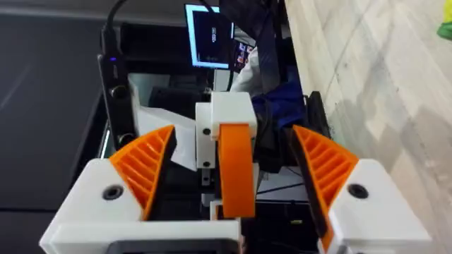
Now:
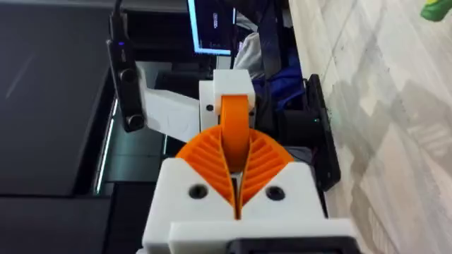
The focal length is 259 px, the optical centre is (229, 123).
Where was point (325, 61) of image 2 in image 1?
[327, 79]
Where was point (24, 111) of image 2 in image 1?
[17, 122]
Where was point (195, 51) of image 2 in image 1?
[193, 64]
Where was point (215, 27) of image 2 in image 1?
[213, 41]
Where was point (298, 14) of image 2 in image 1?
[297, 30]
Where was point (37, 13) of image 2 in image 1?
[36, 24]
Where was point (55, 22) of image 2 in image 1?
[53, 34]
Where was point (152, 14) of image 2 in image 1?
[151, 27]
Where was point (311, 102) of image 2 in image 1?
[312, 120]
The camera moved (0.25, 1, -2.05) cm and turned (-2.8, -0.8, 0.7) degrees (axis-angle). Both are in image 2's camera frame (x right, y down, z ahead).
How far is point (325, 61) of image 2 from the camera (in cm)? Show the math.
Match in image 1: (327, 79)
Lens distortion: small
With the camera's turn undone = (327, 79) rotated by (2.8, 0.8, -0.7) degrees = (332, 64)
Shift in x = 332 − 325 = 7 px, too small to triangulate
Depth by eye ≈ 44.8 cm
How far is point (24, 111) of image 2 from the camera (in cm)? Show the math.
Match in image 1: (17, 122)
Lens distortion: small
With the camera's turn undone = (17, 122) rotated by (2.8, 0.8, -0.7) degrees = (23, 112)
Shift in x = 23 − 24 = -1 px, too small to triangulate
Depth by eye ≈ 184.0 cm
